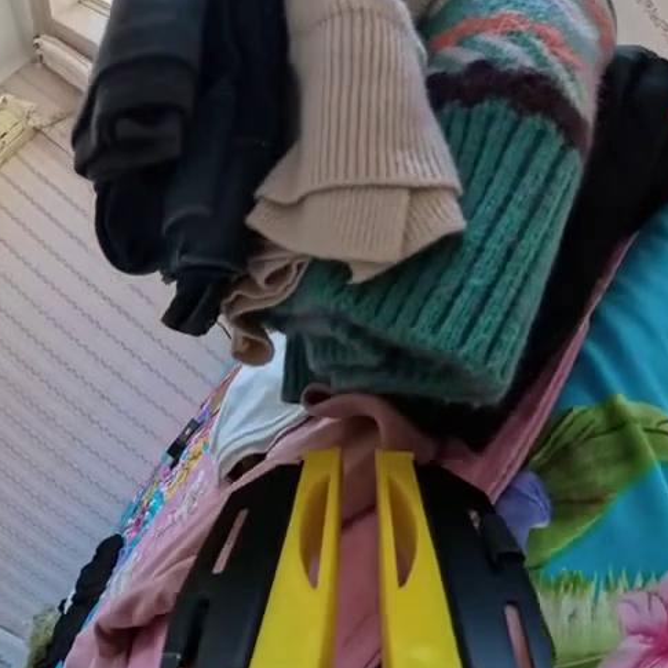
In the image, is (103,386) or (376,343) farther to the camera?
(103,386)

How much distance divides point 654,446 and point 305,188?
0.187 metres

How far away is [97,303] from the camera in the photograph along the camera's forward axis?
5.919ft

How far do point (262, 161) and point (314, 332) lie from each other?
85 millimetres

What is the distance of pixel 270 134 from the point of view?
0.589 feet

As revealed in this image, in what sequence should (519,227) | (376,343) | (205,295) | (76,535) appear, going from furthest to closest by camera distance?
(76,535), (205,295), (376,343), (519,227)

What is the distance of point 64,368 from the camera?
171.5 centimetres

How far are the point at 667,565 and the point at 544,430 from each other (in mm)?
86

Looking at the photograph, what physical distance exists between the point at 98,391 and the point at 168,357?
0.404 meters

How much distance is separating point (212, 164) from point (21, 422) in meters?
2.149

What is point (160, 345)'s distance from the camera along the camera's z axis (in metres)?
1.913

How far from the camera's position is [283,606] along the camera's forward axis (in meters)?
0.060

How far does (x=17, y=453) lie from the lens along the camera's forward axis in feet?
5.113

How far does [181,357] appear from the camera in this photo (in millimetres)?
1949

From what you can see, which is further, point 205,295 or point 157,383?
point 157,383

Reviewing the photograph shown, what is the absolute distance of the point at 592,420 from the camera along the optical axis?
0.511 ft

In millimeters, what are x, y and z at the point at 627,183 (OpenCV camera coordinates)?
(171, -105, 193)

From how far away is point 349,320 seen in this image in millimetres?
153

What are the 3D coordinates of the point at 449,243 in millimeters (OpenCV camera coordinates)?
(38, -32, 128)

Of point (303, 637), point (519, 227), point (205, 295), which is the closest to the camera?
point (303, 637)

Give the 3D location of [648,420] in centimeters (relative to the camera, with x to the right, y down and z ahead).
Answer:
(15.0, 3.1, 14.6)

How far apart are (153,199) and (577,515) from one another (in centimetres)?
24.5
